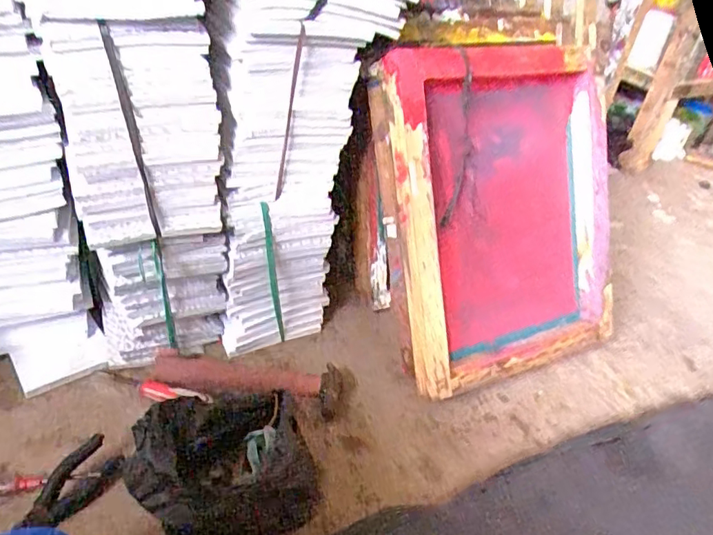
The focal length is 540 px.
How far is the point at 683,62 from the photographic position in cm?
116.8

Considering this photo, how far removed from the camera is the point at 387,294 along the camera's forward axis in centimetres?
90.1

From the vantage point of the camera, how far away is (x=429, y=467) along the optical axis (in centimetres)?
73.0

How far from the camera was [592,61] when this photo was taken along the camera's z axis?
77.1cm

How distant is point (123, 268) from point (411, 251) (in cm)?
36.8

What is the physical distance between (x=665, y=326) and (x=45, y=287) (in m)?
1.01

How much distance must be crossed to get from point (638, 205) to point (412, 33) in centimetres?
84.2

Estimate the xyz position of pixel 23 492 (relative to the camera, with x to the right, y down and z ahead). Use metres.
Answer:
(-0.372, 0.252, 0.601)

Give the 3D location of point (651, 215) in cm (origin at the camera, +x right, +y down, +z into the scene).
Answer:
(69.0, -12.2, 125.7)

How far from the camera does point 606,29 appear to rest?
2.493 ft

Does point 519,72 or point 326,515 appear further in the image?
point 519,72

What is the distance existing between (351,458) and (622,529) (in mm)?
351

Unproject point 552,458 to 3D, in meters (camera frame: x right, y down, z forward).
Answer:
(0.259, 0.251, 0.709)

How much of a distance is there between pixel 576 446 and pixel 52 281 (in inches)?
28.90

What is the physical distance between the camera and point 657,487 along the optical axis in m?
0.71

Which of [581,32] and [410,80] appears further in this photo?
[581,32]

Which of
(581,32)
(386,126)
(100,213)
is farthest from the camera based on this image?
(581,32)

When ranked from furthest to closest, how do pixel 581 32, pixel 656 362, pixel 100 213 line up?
pixel 656 362 → pixel 581 32 → pixel 100 213

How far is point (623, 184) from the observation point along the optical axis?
4.424ft

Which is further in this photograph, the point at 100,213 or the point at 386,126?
the point at 386,126

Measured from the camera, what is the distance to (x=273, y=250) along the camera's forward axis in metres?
0.77

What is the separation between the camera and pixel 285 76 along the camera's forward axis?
0.63 meters

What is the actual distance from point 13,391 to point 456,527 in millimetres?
603
